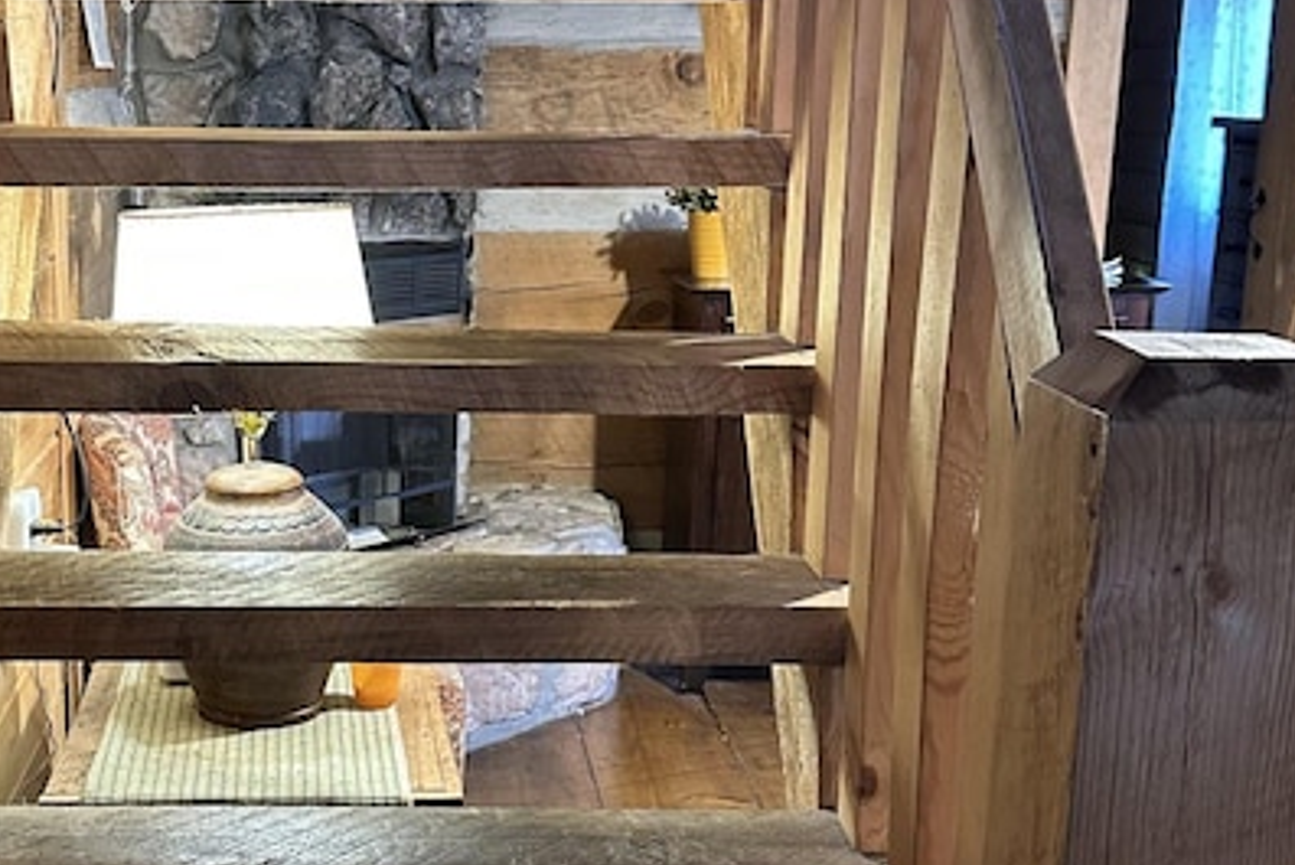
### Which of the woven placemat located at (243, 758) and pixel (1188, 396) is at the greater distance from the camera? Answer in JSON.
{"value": "woven placemat located at (243, 758)"}

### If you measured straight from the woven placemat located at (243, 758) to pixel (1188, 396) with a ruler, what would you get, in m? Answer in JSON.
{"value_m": 1.56}

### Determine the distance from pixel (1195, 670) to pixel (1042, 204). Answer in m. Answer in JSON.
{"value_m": 0.34}

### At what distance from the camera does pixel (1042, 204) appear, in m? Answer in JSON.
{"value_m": 1.54}

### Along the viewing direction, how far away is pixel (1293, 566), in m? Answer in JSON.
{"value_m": 1.38}

